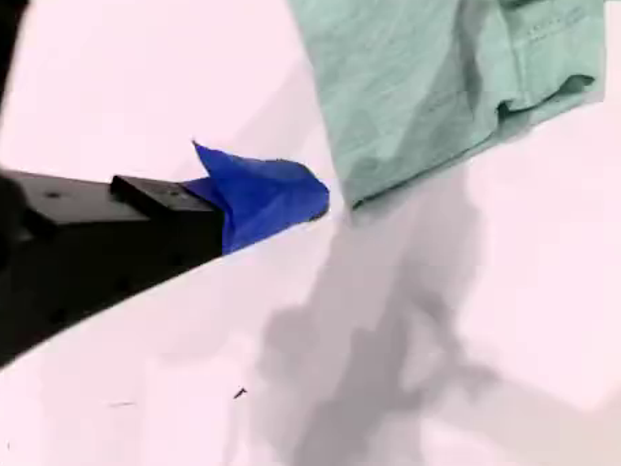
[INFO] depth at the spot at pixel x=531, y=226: 12.3 cm
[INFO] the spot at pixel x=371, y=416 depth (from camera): 14.9 cm
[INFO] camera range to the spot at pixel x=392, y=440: 14.4 cm
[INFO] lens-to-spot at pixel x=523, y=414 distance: 12.1 cm
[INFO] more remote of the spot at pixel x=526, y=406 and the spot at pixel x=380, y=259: the spot at pixel x=380, y=259
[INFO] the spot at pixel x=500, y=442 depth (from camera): 12.4 cm
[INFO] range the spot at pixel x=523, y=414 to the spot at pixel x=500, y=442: 0.9 cm
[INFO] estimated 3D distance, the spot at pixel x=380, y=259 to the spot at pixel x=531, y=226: 4.1 cm
